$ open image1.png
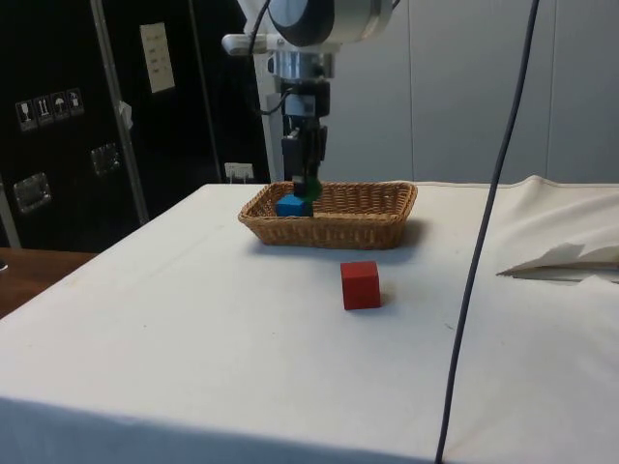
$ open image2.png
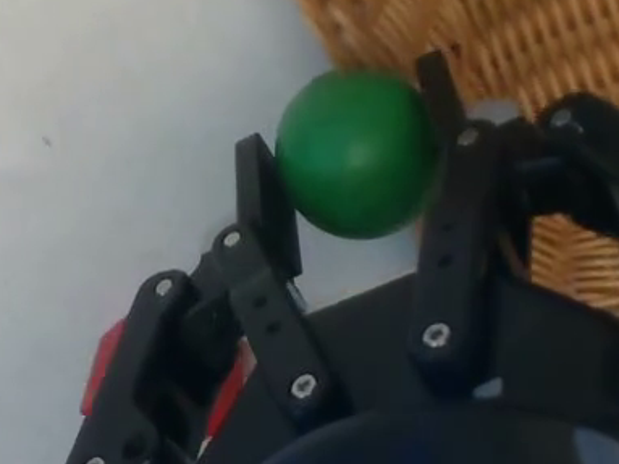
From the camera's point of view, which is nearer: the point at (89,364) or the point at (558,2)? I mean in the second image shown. the point at (558,2)
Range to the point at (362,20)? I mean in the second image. 29.3 centimeters
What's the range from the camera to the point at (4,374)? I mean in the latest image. 47.1 centimeters
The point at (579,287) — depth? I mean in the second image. 38.6 centimeters
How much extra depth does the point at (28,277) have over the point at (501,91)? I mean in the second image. 7.7 centimeters
